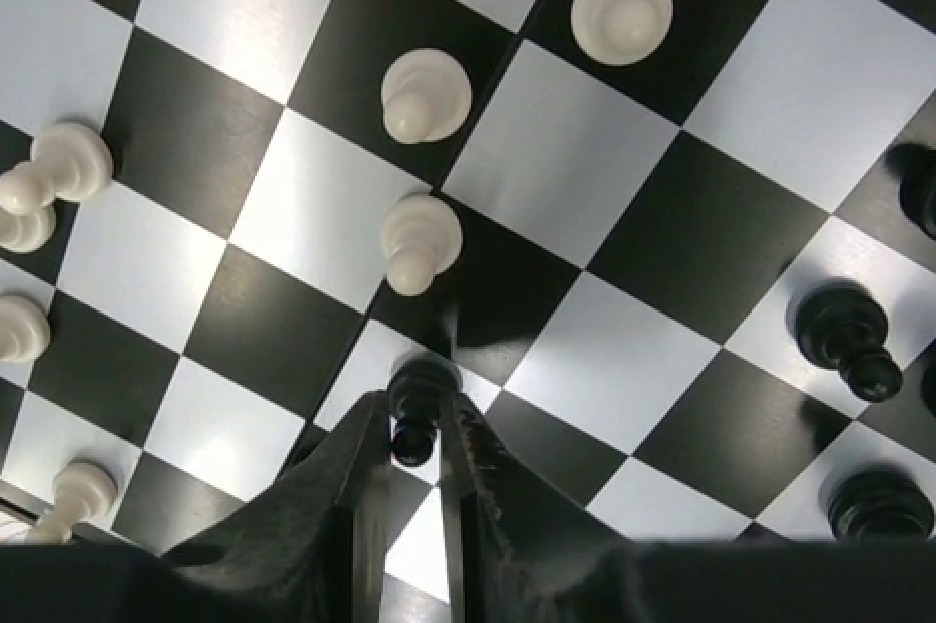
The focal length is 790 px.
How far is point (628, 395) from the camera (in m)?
0.163
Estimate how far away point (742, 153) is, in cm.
13.7
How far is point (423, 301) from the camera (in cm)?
16.1
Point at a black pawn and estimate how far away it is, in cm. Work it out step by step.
Location: (840, 323)
Edge pixels: (829, 370), (881, 311)
Span in the image = sqrt((881 - 829)^2 + (370 - 311)^2) = 79 px
Actual span ≈ 1.4 cm
Distance from the camera = focal length * actual span / span in the image = 790 * 1.4 / 79 = 14.0 cm
